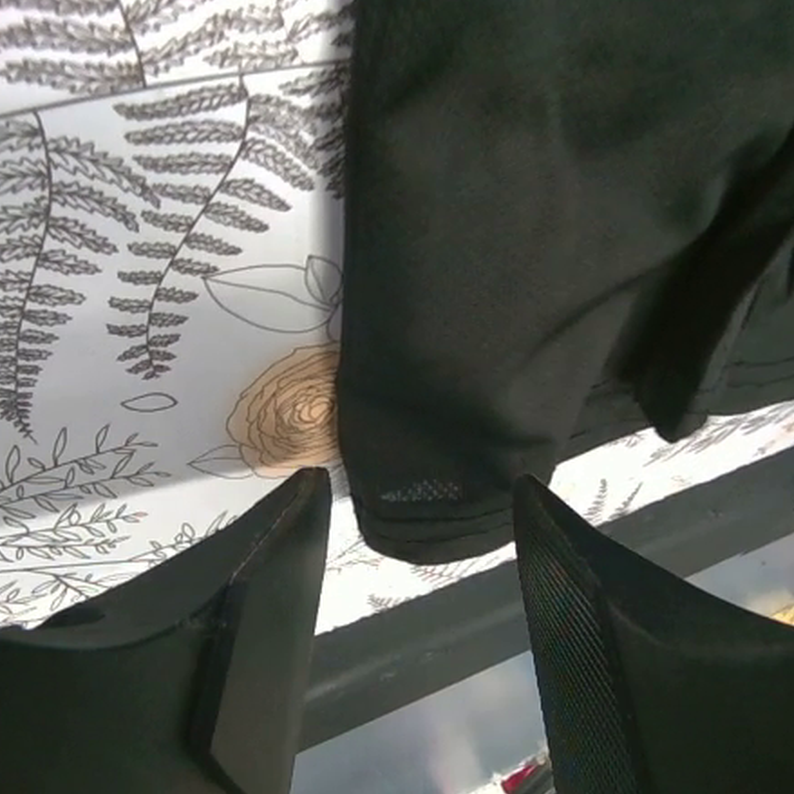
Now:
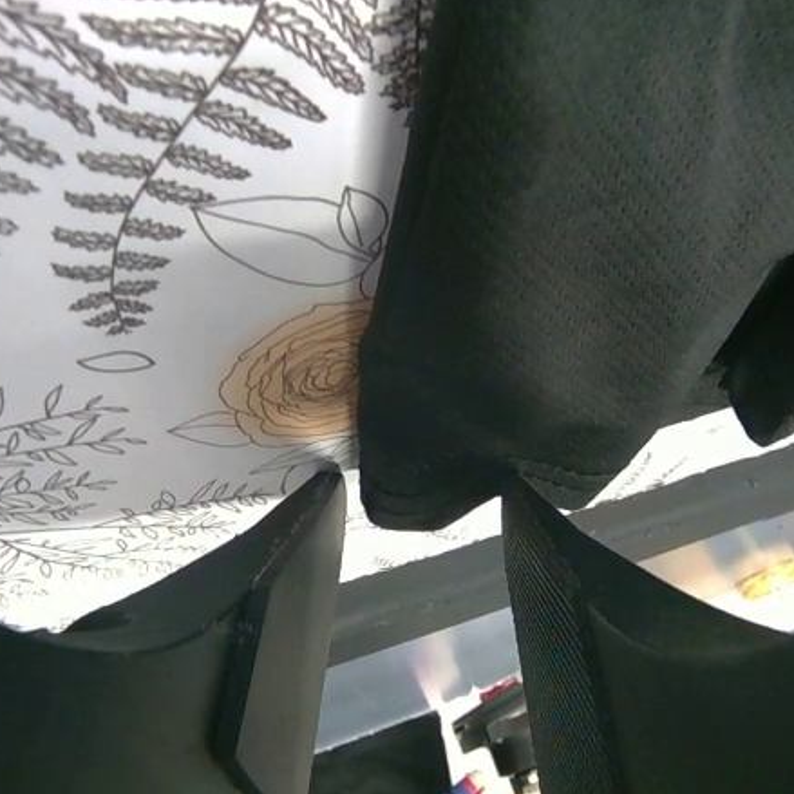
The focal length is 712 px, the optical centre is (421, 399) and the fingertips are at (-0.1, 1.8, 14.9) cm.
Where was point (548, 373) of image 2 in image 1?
[480, 394]
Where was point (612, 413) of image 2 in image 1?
[538, 427]
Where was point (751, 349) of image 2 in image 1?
[651, 364]
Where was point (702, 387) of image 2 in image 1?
[623, 405]
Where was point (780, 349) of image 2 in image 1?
[670, 359]
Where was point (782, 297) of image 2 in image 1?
[671, 317]
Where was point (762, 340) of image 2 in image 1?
[662, 357]
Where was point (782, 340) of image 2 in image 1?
[670, 351]
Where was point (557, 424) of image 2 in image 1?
[500, 440]
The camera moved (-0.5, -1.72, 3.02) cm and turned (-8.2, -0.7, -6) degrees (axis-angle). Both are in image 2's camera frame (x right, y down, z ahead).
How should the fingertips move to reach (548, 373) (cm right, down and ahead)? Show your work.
In image 1: (480, 394)
Lens distortion: small
Without the rotation = (480, 394) rotated by (8.2, 0.7, 6) degrees = (495, 298)
Parallax in y = 298 - 373 = -75 px
Pixels from centre = 298 - 399 = -101 px
Depth = (focal length × move down - pixels from centre × move ahead) / parallax = (712 × (-1.72) - (-101) × 3.02) / (-75) = (-1224.64 - (-305.02)) / (-75) = -919.62 / (-75) = 12.3 cm
Right of the camera = (x - centre x) × depth / focal length = (548 - 421) × 12.3 / 712 = 2.2 cm
Down from the camera = (y - centre y) × depth / focal length = (373 - 399) × 12.3 / 712 = -0.4 cm
Offset = (right, down, depth) - fingertips = (2.2, -0.4, 12.3) - (-0.1, 1.8, 14.9) = (2.3, -2.2, -2.6) cm
Would closing now pinch that exact spot? no
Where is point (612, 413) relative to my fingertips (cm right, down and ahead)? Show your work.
In image 1: (538, 427)
Lens distortion: small
Without the rotation = (538, 427) rotated by (8.2, 0.7, 6) degrees = (549, 338)
Parallax in y = 338 - 413 = -75 px
Pixels from centre = 338 - 399 = -61 px
Depth = (focal length × move down - pixels from centre × move ahead) / parallax = (712 × (-1.72) - (-61) × 3.02) / (-75) = (-1224.64 - (-184.22)) / (-75) = -1040.42 / (-75) = 13.9 cm
Right of the camera = (x - centre x) × depth / focal length = (612 - 421) × 13.9 / 712 = 3.7 cm
Down from the camera = (y - centre y) × depth / focal length = (413 - 399) × 13.9 / 712 = 0.3 cm
Offset = (right, down, depth) - fingertips = (3.7, 0.3, 13.9) - (-0.1, 1.8, 14.9) = (3.8, -1.5, -1.0) cm
Would closing now pinch that exact spot? maybe
